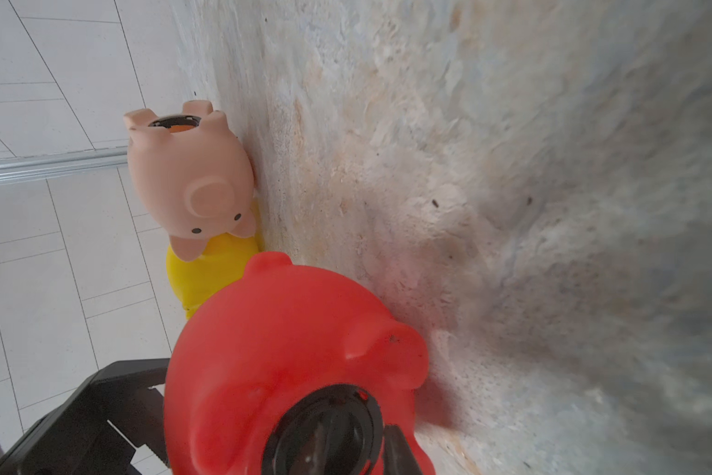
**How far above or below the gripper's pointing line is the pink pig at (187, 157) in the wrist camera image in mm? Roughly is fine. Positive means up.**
46

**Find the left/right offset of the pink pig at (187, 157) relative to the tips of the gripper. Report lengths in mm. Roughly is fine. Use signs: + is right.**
-136

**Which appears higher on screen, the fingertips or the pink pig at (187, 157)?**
the pink pig at (187, 157)

